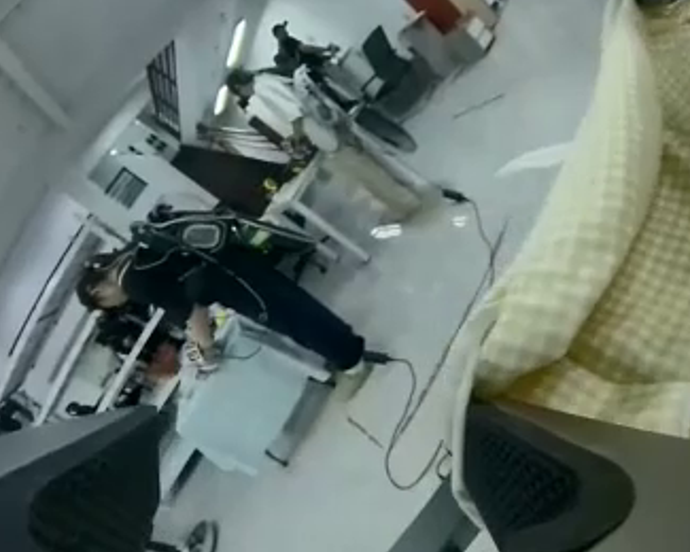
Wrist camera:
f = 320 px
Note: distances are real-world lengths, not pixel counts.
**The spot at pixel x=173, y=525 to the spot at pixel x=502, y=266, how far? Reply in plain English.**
Looks like 3.24 metres.

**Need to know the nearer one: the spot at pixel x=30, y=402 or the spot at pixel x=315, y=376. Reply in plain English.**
The spot at pixel x=315, y=376 sits closer.

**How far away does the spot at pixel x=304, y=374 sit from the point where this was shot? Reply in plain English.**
1.66 metres from the camera.

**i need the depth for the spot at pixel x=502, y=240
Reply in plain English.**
I'd say 1.44 metres.

